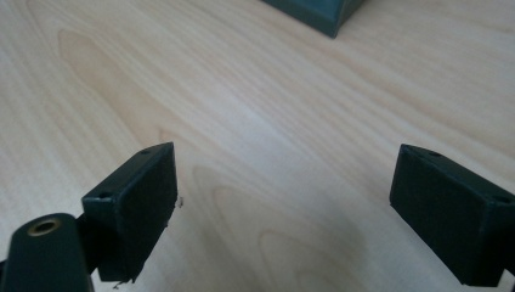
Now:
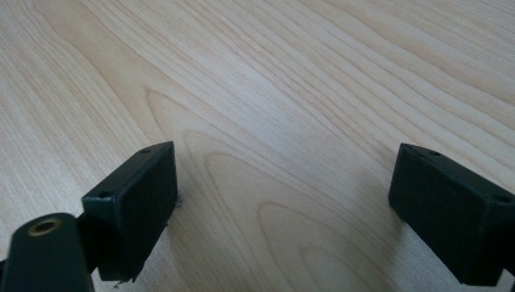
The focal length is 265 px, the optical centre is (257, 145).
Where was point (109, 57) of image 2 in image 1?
[127, 100]
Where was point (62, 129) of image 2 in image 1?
[86, 166]
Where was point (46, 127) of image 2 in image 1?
[72, 164]
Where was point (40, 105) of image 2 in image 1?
[67, 144]
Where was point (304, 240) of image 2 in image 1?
[299, 264]
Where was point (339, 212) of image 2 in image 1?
[329, 239]
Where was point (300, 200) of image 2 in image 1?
[295, 228]
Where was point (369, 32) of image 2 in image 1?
[355, 76]
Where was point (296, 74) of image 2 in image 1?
[291, 115]
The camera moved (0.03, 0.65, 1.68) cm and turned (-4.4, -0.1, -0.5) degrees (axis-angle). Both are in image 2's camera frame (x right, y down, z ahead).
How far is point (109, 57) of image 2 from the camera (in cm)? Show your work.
Match in image 1: (127, 100)
Lens distortion: small
Without the rotation = (127, 100) rotated by (4.4, 0.1, 0.5) degrees = (126, 78)
Shift in y = 78 - 57 = 21 px
Pixels from centre = 78 - 145 = -67 px
Depth = (focal length × move down - pixels from centre × move ahead) / shift = (265 × 0.65 - (-67) × 1.68) / 21 = (172.25 - (-112.56)) / 21 = 284.81 / 21 = 13.6 cm
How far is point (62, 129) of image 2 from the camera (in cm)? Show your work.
Match in image 1: (86, 166)
Lens distortion: small
Without the rotation = (86, 166) rotated by (4.4, 0.1, 0.5) degrees = (87, 144)
Shift in x = 87 - 62 = 25 px
Pixels from centre = 87 - 257 = -170 px
Depth = (focal length × move right - pixels from centre × move ahead) / shift = (265 × 0.03 - (-170) × 1.68) / 25 = (7.95 - (-285.6)) / 25 = 293.55 / 25 = 11.7 cm
